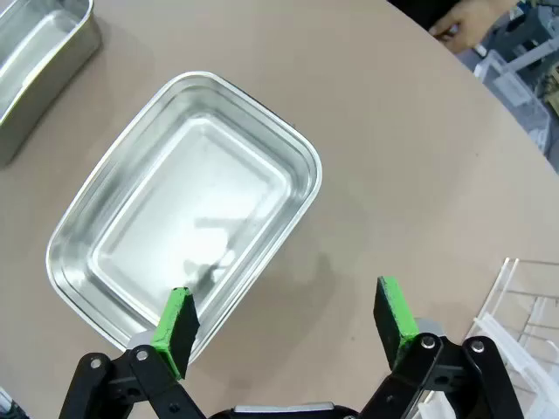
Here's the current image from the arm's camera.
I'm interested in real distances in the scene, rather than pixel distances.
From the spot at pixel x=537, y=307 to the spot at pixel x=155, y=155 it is 45 cm.
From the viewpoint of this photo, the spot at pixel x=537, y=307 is 29 cm away.
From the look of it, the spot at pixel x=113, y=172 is 21 cm from the camera.
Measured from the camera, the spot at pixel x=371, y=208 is 27 cm away.
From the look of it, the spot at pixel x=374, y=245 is 26 cm from the camera.
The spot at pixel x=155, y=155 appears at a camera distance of 24 cm.
